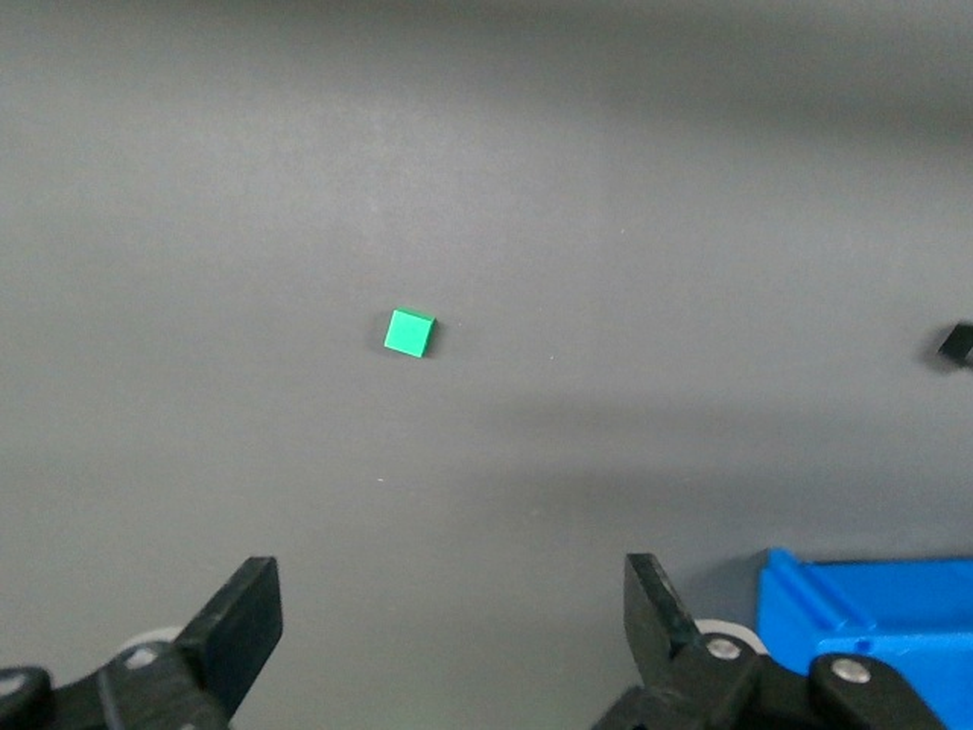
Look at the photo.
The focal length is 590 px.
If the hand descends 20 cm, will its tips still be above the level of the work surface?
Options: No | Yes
Yes
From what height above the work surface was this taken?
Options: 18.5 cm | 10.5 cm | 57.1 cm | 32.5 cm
57.1 cm
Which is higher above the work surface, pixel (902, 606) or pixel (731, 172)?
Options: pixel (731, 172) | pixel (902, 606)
pixel (902, 606)
